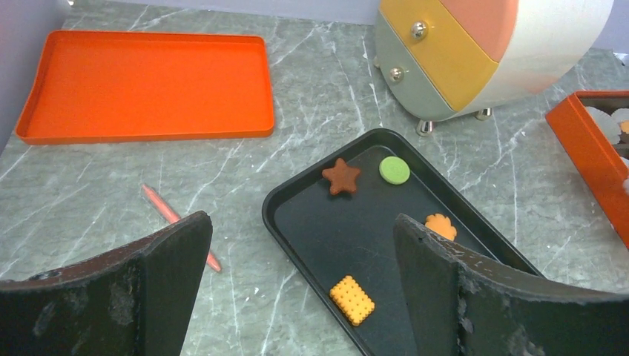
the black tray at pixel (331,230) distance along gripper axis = 128 millimetres.
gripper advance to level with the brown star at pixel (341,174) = 195 millimetres.
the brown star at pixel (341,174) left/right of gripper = Right.
